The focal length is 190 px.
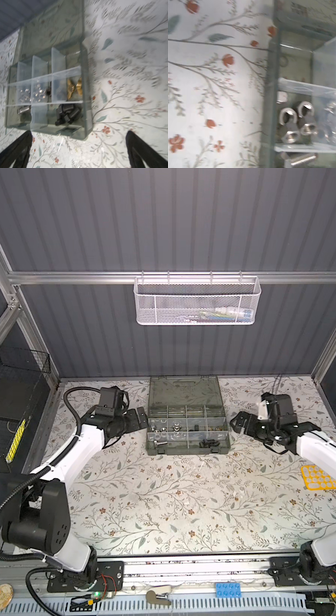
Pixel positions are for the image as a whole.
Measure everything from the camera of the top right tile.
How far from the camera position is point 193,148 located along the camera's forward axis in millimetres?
220

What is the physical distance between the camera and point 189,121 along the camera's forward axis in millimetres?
222

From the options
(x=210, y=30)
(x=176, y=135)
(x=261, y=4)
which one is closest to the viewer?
(x=176, y=135)

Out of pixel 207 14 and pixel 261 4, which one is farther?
pixel 261 4

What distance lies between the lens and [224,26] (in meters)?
0.25

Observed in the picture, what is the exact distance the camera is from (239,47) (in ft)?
0.82

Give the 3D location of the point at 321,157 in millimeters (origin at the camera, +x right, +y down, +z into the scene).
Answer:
(98, 94, 258)

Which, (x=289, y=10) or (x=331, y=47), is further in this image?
(x=289, y=10)

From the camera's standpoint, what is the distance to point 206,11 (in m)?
0.25

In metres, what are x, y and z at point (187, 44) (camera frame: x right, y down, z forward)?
(-0.075, -0.044, 0.234)

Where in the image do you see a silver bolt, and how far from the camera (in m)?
[299, 160], 0.230 m

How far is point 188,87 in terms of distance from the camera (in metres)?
0.23

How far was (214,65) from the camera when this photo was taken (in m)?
0.24

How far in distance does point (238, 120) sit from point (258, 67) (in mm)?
68

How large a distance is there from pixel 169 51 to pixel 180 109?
0.06 meters

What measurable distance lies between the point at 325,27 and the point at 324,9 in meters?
0.03

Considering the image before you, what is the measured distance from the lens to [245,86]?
24.5 cm

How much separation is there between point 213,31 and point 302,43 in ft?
0.40
